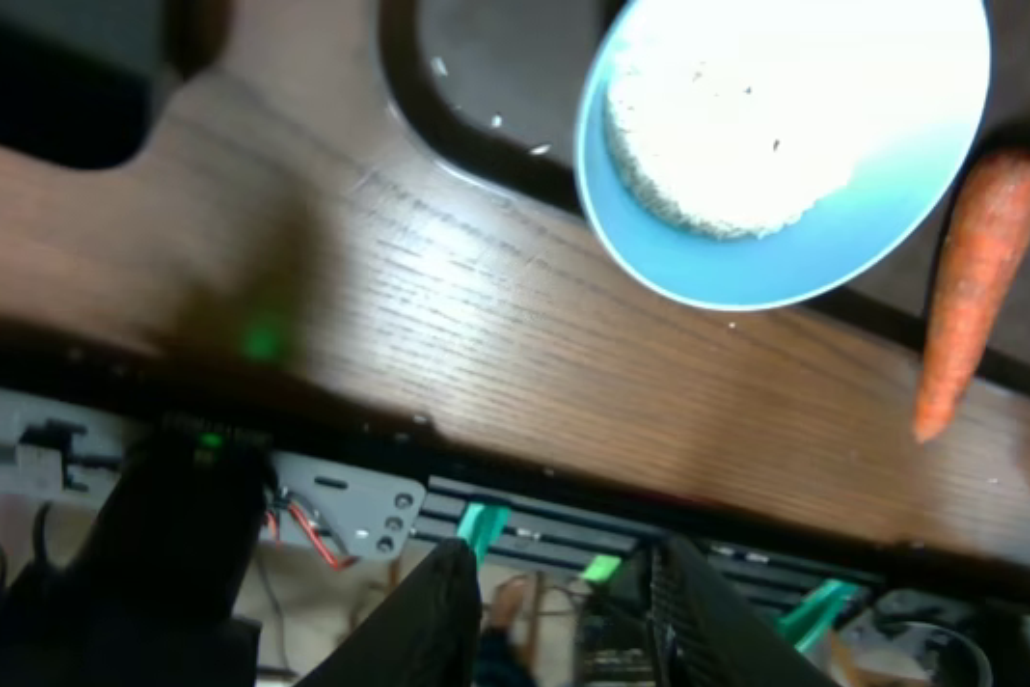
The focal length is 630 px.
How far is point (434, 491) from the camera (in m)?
0.32
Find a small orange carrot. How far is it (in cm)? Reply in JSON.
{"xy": [1002, 201], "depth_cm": 22.5}
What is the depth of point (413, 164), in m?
0.23
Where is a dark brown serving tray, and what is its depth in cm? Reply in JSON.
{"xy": [483, 58], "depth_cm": 20.8}
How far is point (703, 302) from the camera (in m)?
0.21
